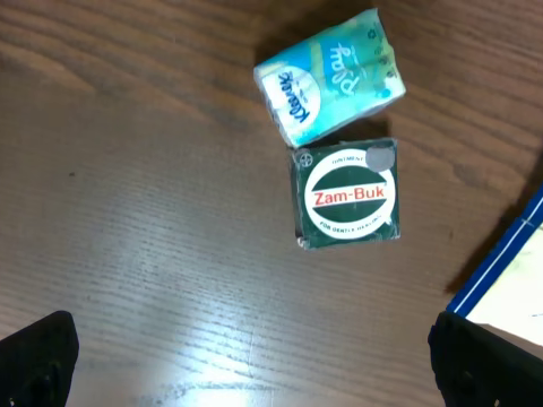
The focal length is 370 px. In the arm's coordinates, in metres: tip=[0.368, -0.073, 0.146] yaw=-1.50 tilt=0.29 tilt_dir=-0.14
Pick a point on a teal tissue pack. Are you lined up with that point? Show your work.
Teal tissue pack: at (330, 77)
Going straight down, the gripper lands at: (234, 214)
Gap right in the picture ≈ 0.052 m
Gap up in the picture ≈ 0.085 m
Picture right, in the arm's axes = (cos(yaw), sin(yaw)) = (cos(-1.50), sin(-1.50)) = (0.071, -0.997)
Picture up, in the arm's axes = (-sin(yaw), cos(yaw)) = (0.997, 0.071)
Move = gap right · picture right + gap up · picture up = 0.052 · (0.071, -0.997) + 0.085 · (0.997, 0.071) = (0.088, -0.046) m
Target = tip + move = (0.368, -0.073) + (0.088, -0.046) = (0.456, -0.119) m
Distance to move = √(0.088² + (-0.046)²) = 0.099 m
Lined up (within 0.02 m)? 0.099 ≥ 0.02, so no
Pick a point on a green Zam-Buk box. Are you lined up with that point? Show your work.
Green Zam-Buk box: at (350, 195)
Going straight down, the gripper lands at: (234, 214)
Gap right in the picture ≈ 0.070 m
Gap up in the picture ≈ 0.017 m
Picture right, in the arm's axes = (cos(yaw), sin(yaw)) = (cos(-1.50), sin(-1.50)) = (0.071, -0.997)
Picture up, in the arm's axes = (-sin(yaw), cos(yaw)) = (0.997, 0.071)
Move = gap right · picture right + gap up · picture up = 0.070 · (0.071, -0.997) + 0.017 · (0.997, 0.071) = (0.022, -0.069) m
Target = tip + move = (0.368, -0.073) + (0.022, -0.069) = (0.390, -0.142) m
Distance to move = √(0.022² + (-0.069)²) = 0.072 m
Lined up (within 0.02 m)? 0.072 ≥ 0.02, so no
